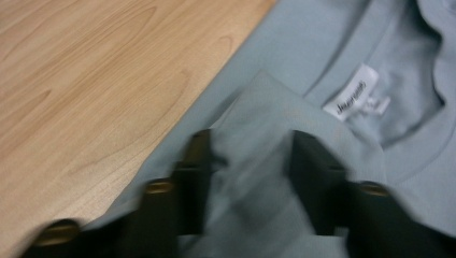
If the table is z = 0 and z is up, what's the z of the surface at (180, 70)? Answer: Roughly 0.00 meters
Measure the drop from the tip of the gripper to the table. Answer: Roughly 0.03 meters
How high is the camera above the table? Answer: Roughly 0.14 meters
